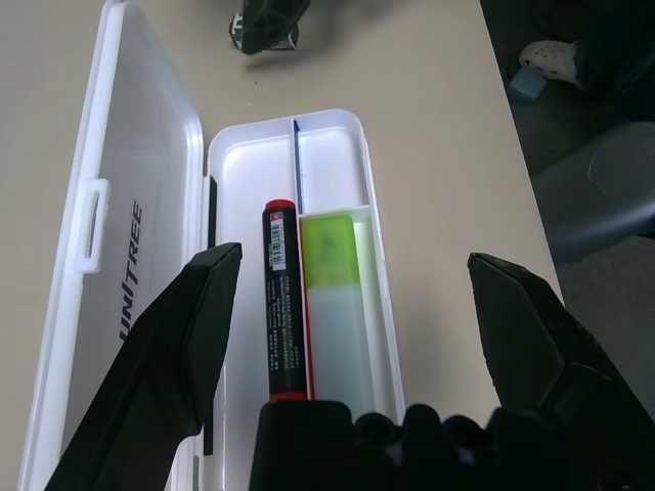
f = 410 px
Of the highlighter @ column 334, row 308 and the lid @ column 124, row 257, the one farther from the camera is the highlighter.
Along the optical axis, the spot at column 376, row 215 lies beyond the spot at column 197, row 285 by 11 cm.
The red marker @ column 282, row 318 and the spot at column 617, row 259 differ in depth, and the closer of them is the red marker @ column 282, row 318.
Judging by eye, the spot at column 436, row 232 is 20 cm from the camera.
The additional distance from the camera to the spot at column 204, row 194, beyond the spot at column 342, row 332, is 3 cm.
